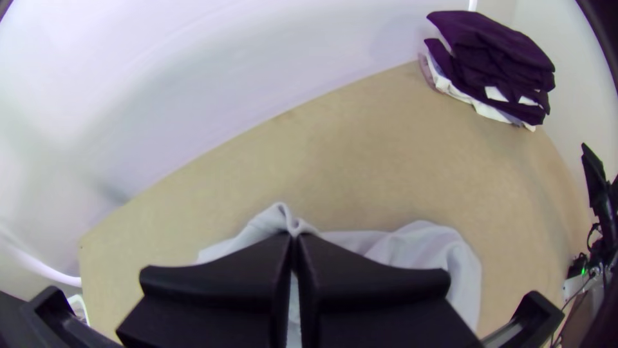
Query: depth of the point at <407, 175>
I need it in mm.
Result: I'd say 309 mm.
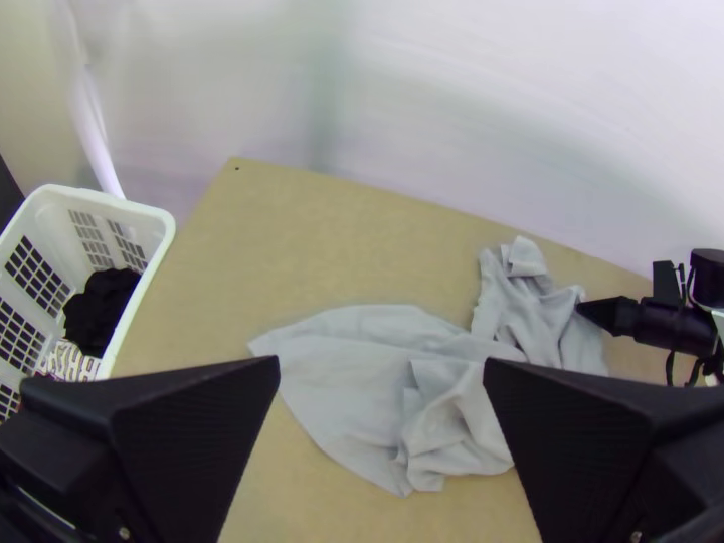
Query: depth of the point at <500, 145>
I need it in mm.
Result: I'd say 509 mm.
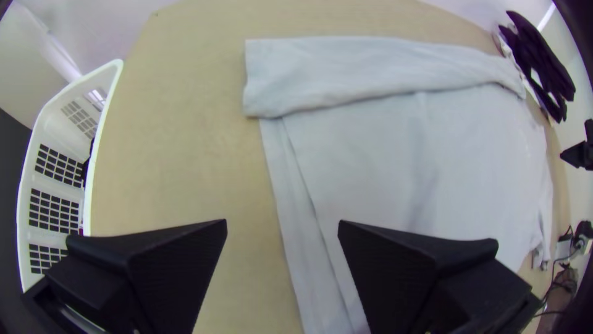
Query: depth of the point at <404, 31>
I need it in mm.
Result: I'd say 262 mm.
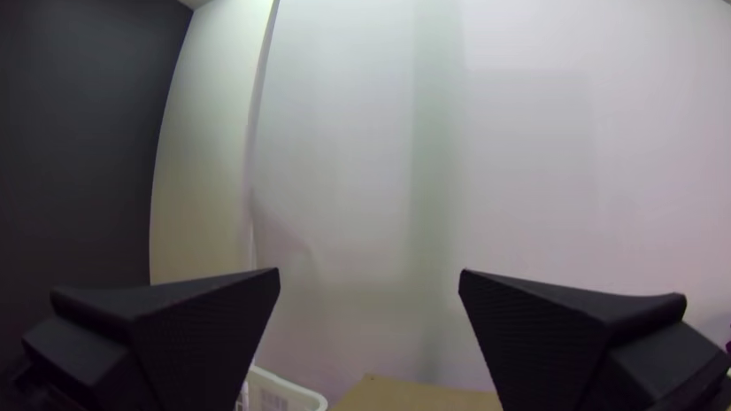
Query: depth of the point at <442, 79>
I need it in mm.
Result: I'd say 689 mm.
